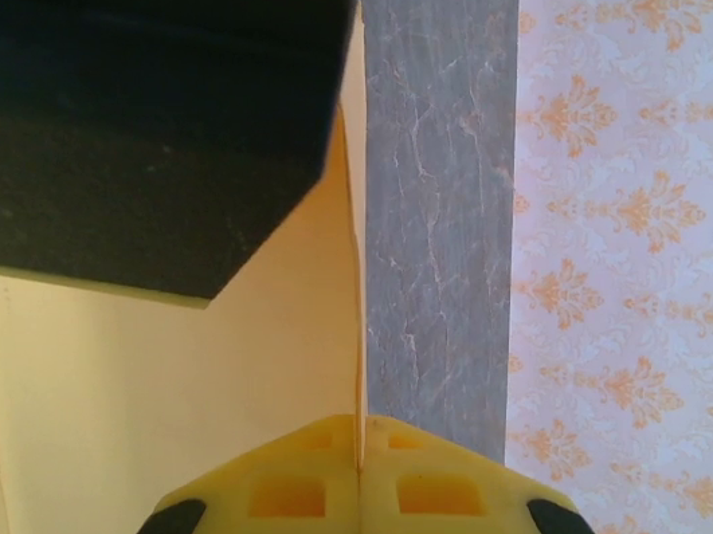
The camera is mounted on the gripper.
[request] Along the viewing direction, how far away is the sheet at (171, 383)? Report lengths in centimeters. Digits only.
[reply] 15.6
[request] Along the viewing direction, how far away is the spot at pixel (294, 456)? Report lengths in centimeters. Digits only.
[reply] 7.6
[request] Along the viewing direction, how far away is the spot at pixel (391, 173)? Report lengths in centimeters. Digits only.
[reply] 27.0
[request] Along the viewing direction, how far away is the spot at pixel (625, 145)? Report lengths in centimeters. Digits only.
[reply] 37.5
[request] Along the viewing direction, how far away is the spot at pixel (447, 291)? Report lengths in centimeters. Digits only.
[reply] 33.8
[request] Along the viewing direction, how far away is the spot at pixel (477, 358)? Report lengths in centimeters. Digits only.
[reply] 39.0
